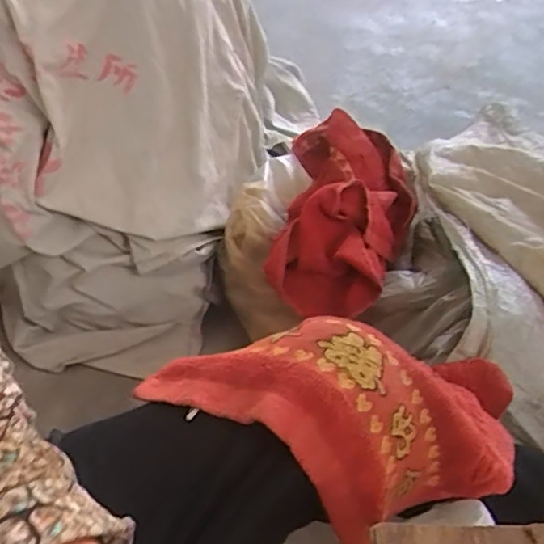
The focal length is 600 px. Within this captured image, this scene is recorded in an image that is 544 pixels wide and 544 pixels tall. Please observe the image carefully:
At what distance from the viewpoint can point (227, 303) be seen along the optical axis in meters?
0.81

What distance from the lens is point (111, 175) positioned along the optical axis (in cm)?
71.3

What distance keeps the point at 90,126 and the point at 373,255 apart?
1.194ft

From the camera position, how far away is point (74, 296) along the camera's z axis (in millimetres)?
766

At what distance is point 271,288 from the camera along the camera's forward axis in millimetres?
746

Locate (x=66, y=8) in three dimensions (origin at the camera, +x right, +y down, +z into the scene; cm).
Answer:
(-22.4, -28.8, 65.5)

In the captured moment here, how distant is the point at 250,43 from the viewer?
3.019 ft

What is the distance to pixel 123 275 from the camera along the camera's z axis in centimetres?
79.0

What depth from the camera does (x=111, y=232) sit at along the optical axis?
758 mm

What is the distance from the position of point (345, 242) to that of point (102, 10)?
0.38m

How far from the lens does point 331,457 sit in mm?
382

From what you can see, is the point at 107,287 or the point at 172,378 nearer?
the point at 172,378

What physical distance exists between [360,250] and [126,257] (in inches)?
11.77

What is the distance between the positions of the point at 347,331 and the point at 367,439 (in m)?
0.07

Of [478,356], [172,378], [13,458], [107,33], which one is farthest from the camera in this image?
[107,33]

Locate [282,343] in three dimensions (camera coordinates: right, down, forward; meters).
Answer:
(0.007, 0.050, 0.422)

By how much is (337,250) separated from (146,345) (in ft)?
1.00

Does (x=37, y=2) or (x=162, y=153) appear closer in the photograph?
(x=37, y=2)

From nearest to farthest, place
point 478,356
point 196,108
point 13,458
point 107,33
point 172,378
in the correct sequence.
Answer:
1. point 13,458
2. point 172,378
3. point 478,356
4. point 107,33
5. point 196,108

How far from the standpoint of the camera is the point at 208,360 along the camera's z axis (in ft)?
1.39

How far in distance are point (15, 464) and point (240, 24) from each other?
2.519 feet

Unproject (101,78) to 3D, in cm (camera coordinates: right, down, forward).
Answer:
(-19.7, -22.4, 69.5)

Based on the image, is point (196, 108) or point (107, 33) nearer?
point (107, 33)
